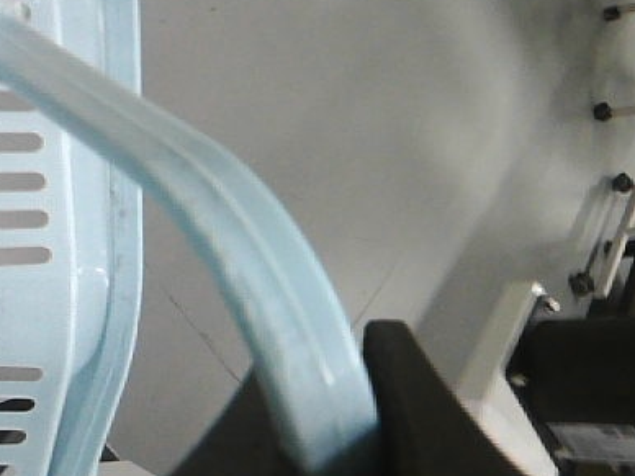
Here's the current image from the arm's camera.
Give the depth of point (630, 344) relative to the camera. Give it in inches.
approximately 20.4in
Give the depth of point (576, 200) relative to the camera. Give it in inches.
approximately 95.1in
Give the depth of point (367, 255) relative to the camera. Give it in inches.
approximately 65.8in
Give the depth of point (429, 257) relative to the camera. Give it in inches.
approximately 72.0in
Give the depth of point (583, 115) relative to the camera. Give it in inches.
approximately 100.2in
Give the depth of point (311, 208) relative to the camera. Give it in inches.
approximately 61.6in
